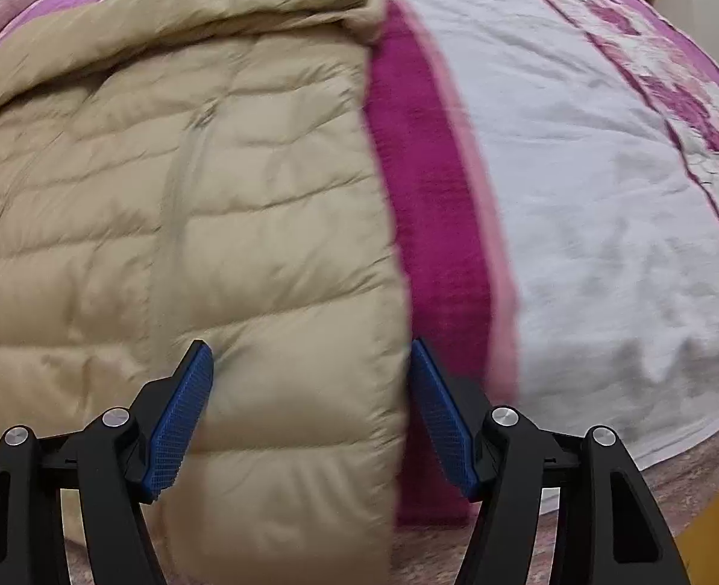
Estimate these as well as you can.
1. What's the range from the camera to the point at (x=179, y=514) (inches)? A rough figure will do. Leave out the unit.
4
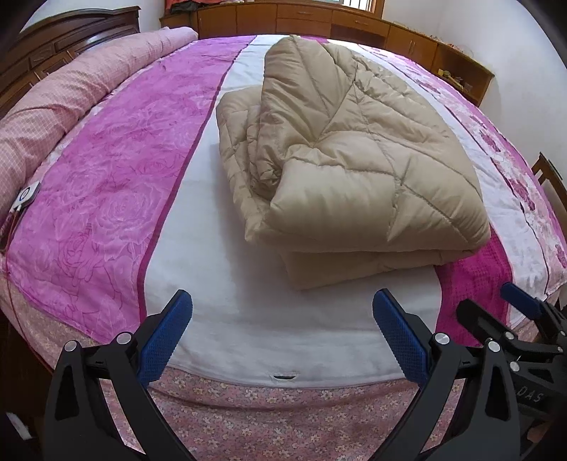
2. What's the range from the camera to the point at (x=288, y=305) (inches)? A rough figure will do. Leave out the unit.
7
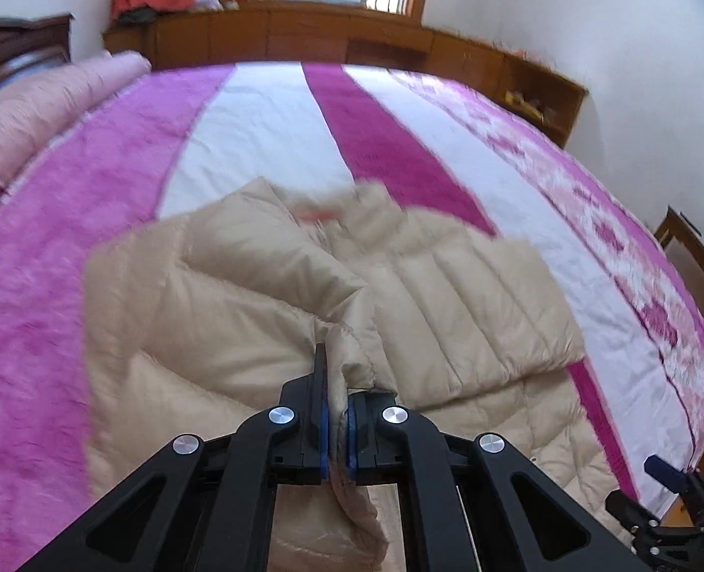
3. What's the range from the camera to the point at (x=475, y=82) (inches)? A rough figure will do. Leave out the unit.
68
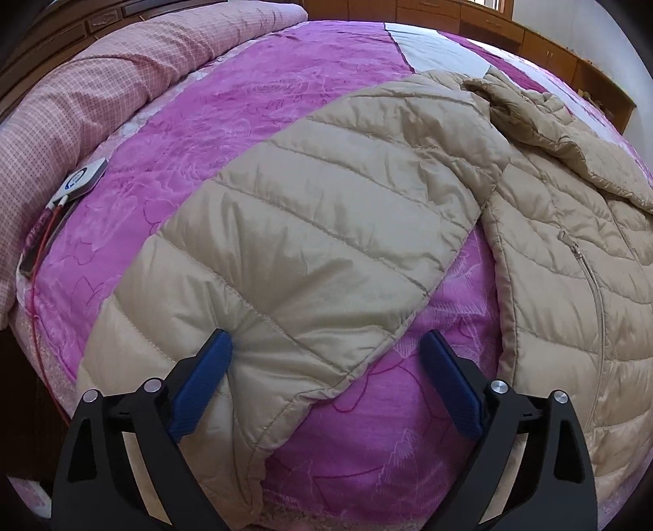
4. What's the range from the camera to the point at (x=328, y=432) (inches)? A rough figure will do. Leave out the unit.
3
